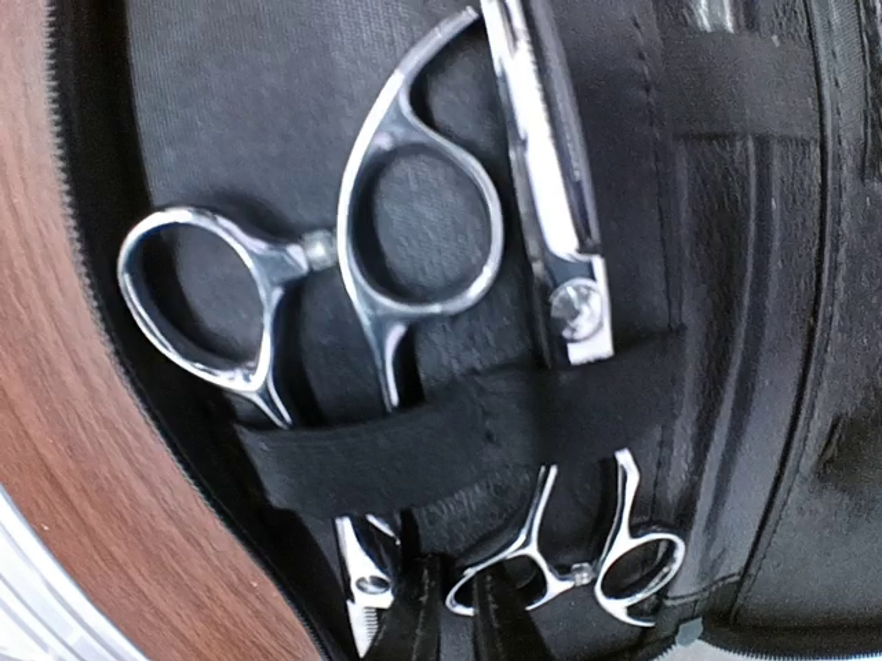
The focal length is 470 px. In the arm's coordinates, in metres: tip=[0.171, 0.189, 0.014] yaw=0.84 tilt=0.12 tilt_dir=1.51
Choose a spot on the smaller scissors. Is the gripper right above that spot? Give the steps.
Smaller scissors: at (623, 543)
Where the gripper would land: (455, 577)
Error right in the picture ≈ 0.035 m
Error up in the picture ≈ 0.011 m
Picture right, in the arm's axes = (cos(yaw), sin(yaw)) = (cos(0.84), sin(0.84)) = (0.667, 0.745)
Picture up, in the arm's axes = (-sin(yaw), cos(yaw)) = (-0.745, 0.667)
Move = error right · picture right + error up · picture up = 0.035 · (0.667, 0.745) + 0.011 · (-0.745, 0.667) = (0.015, 0.033) m
New position = tip + move = (0.171, 0.189) + (0.015, 0.033) = (0.186, 0.222) m
Distance to move = √(0.015² + 0.033²) = 0.036 m
Lined up (within 0.02 m)? 0.036 ≥ 0.02, so no
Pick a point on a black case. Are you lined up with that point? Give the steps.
Black case: at (733, 116)
Where the gripper would land: (455, 577)
Error right in the picture ≈ 0.047 m
Error up in the picture ≈ 0.093 m
Picture right, in the arm's axes = (cos(yaw), sin(yaw)) = (cos(0.84), sin(0.84)) = (0.667, 0.745)
Picture up, in the arm's axes = (-sin(yaw), cos(yaw)) = (-0.745, 0.667)
Move = error right · picture right + error up · picture up = 0.047 · (0.667, 0.745) + 0.093 · (-0.745, 0.667) = (-0.038, 0.097) m
New position = tip + move = (0.171, 0.189) + (-0.038, 0.097) = (0.133, 0.286) m
Distance to move = √((-0.038)² + 0.097²) = 0.104 m
Lined up (within 0.02 m)? 0.104 ≥ 0.02, so no
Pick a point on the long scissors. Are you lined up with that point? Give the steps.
Long scissors: at (368, 540)
Where the gripper would land: (455, 577)
Error right in the picture ≈ -0.015 m
Error up in the picture ≈ 0.021 m
Picture right, in the arm's axes = (cos(yaw), sin(yaw)) = (cos(0.84), sin(0.84)) = (0.667, 0.745)
Picture up, in the arm's axes = (-sin(yaw), cos(yaw)) = (-0.745, 0.667)
Move = error right · picture right + error up · picture up = -0.015 · (0.667, 0.745) + 0.021 · (-0.745, 0.667) = (-0.026, 0.003) m
New position = tip + move = (0.171, 0.189) + (-0.026, 0.003) = (0.145, 0.192) m
Distance to move = √((-0.026)² + 0.003²) = 0.026 m
Lined up (within 0.02 m)? 0.026 ≥ 0.02, so no
